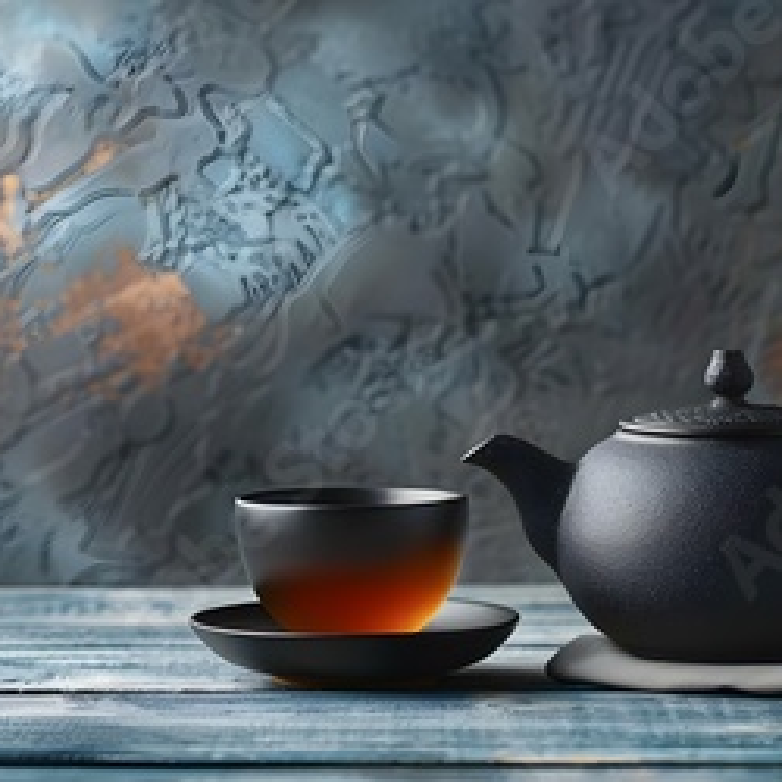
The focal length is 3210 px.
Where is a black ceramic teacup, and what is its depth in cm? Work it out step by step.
Location: (351, 555)
Edges: (239, 548), (458, 555)
Apparent size = sqrt((458 - 239)^2 + (555 - 548)^2) = 219 px
Physical size: about 8.4 cm
Distance = focal length * physical size / apparent size = 3210 * 8.4 / 219 = 123.1 cm
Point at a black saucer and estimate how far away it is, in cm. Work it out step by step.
Location: (355, 649)
Edges: (208, 645), (508, 636)
Apparent size = sqrt((508 - 208)^2 + (645 - 636)^2) = 300 px
Physical size: about 11.4 cm
Distance = focal length * physical size / apparent size = 3210 * 11.4 / 300 = 122.0 cm
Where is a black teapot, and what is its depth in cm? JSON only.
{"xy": [739, 527], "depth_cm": 119.1}
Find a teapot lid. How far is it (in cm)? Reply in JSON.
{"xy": [730, 408], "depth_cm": 123.3}
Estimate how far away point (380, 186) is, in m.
1.605
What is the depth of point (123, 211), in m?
1.611
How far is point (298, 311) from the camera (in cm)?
161.5
